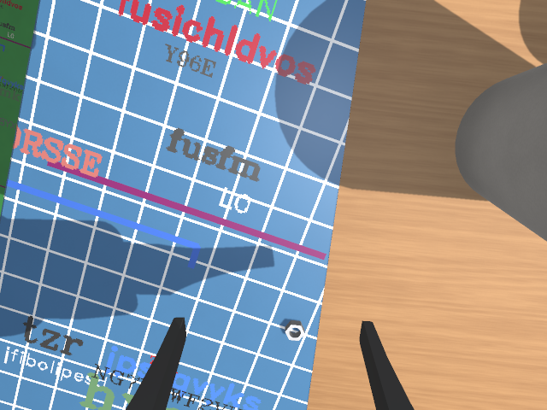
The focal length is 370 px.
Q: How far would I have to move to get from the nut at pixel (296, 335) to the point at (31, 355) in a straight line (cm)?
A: about 15.8 cm
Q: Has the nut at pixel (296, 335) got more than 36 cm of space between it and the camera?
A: no
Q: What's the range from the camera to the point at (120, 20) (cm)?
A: about 17.5 cm
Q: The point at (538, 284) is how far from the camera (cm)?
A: about 20.1 cm
